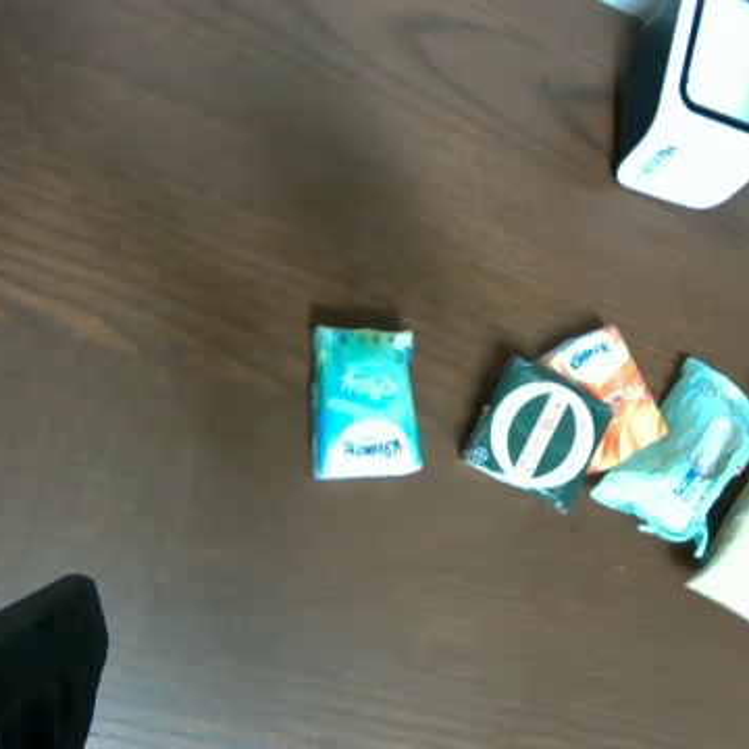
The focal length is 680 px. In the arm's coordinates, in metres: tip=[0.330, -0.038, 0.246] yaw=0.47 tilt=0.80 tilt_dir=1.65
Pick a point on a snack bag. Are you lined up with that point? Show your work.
Snack bag: at (593, 360)
Where the gripper would land, going straight down: (228, 575)
Error right in the image ≈ 0.190 m
Error up in the image ≈ 0.119 m
Image right, in the arm's axes = (cos(yaw), sin(yaw)) = (cos(0.47), sin(0.47)) = (0.892, 0.453)
Image up, in the arm's axes = (-sin(yaw), cos(yaw)) = (-0.453, 0.892)
Move = error right · image right + error up · image up = 0.190 · (0.892, 0.453) + 0.119 · (-0.453, 0.892) = (0.116, 0.192) m
New position = tip + move = (0.330, -0.038) + (0.116, 0.192) = (0.446, 0.154) m
Distance to move = √(0.116² + 0.192²) = 0.224 m
Lined up (within 0.02 m)? 0.224 ≥ 0.02, so no
